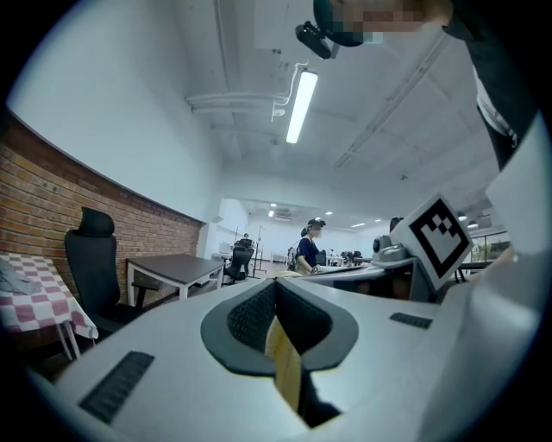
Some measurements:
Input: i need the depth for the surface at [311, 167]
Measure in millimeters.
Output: 3023mm
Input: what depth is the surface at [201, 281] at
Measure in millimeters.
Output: 2296mm
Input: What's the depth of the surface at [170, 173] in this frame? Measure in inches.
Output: 49.8in
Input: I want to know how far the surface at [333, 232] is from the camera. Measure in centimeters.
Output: 493.2cm
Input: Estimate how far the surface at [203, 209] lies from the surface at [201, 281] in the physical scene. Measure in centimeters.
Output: 147.7cm
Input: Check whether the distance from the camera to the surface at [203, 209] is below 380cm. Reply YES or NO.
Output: YES
